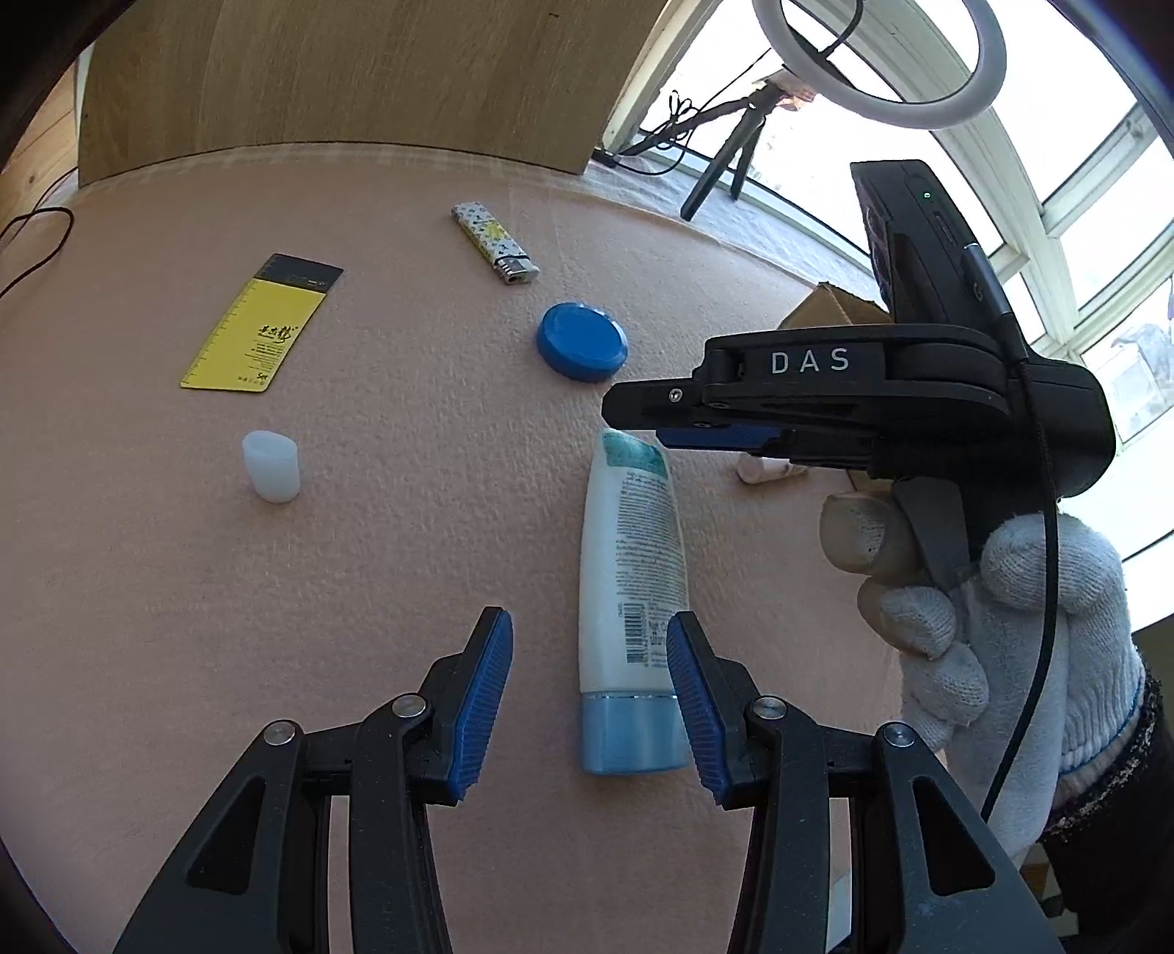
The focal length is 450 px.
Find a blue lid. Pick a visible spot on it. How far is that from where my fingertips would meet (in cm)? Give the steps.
Where the fingertips would meet: pixel (588, 618), depth ~ 13.1 cm
Blue lid: pixel (580, 343), depth ~ 22.4 cm
Ahead = object depth - fingertip depth = 22.4 - 13.1 = 9.3 cm
Right of the fingertips ~ -0.4 cm
Down from the fingertips ~ -11.6 cm
Total distance = sqrt(ahead**2 + right**2 + down**2) = sqrt(9.3**2 + (-0.4)**2 + (-11.6)**2) = 14.9 cm
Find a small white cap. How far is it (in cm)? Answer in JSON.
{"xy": [271, 455], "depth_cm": 12.6}
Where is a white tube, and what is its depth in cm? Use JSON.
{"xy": [633, 584], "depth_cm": 16.1}
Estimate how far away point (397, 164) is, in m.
0.26
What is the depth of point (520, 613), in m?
0.17
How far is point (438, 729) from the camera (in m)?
0.07
